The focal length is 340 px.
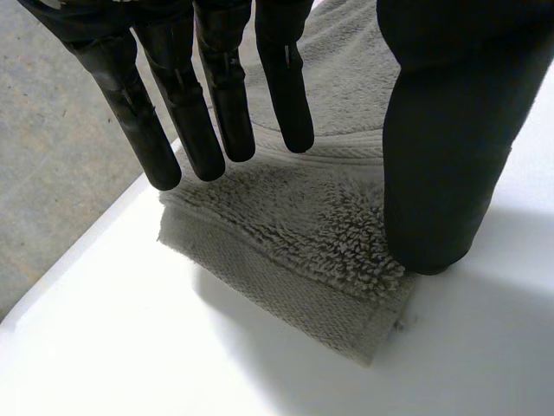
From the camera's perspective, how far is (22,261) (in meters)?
0.54

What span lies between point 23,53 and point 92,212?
0.26 meters

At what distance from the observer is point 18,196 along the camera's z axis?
0.53 metres

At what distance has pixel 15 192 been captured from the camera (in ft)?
1.72

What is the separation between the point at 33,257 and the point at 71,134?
0.690ft

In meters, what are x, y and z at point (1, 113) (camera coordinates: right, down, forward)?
(-0.414, -0.146, 0.504)

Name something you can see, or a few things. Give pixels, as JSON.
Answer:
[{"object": "towel", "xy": [294, 234]}]

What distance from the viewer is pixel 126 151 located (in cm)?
59.8

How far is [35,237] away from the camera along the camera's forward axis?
1.794ft

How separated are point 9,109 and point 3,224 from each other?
0.579 feet

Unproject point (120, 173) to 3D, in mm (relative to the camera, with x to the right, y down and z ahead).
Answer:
(-277, -65, 598)

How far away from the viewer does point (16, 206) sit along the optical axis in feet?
1.73

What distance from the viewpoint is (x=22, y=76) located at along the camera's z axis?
510mm

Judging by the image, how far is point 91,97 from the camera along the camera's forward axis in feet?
1.84
